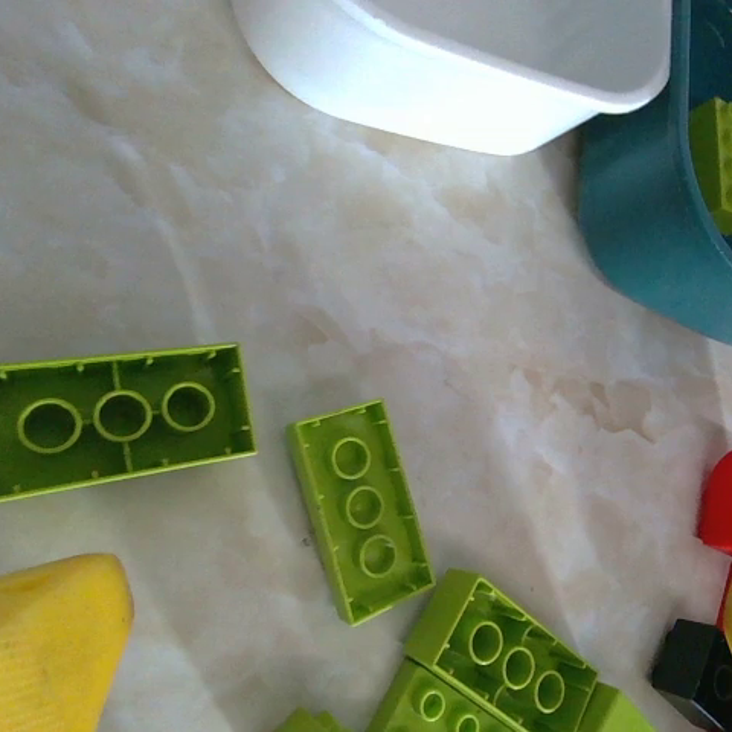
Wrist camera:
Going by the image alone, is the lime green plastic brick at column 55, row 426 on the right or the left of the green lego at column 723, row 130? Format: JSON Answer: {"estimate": "left"}
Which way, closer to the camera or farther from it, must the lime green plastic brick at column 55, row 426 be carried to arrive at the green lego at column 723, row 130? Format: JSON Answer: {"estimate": "farther"}
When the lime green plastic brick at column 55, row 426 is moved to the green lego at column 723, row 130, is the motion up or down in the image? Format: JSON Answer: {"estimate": "up"}
